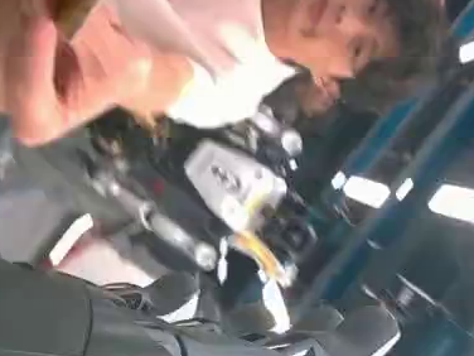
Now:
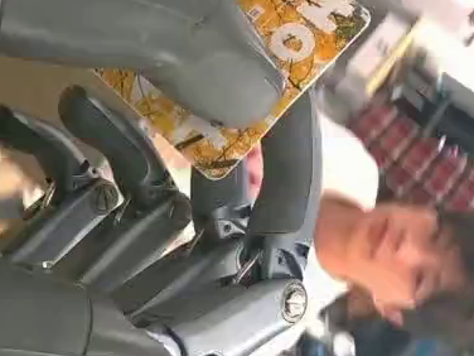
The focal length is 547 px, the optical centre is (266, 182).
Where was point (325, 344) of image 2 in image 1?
[275, 141]
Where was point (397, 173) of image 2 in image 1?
out of view
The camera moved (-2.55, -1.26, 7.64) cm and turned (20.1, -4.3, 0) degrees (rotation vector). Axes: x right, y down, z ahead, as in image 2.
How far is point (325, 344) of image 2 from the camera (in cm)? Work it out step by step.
In image 1: (275, 141)
Lens distortion: small
Corrected for the turn = (275, 141) rotated by (-20.1, 4.3, 0) degrees = (318, 337)
Parallax in x = 318 - 325 = -7 px, too small to triangulate
Depth by eye: about 203.2 cm
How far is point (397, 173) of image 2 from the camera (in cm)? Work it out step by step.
In image 1: out of view, so can't triangulate
Depth by eye: about 200.5 cm
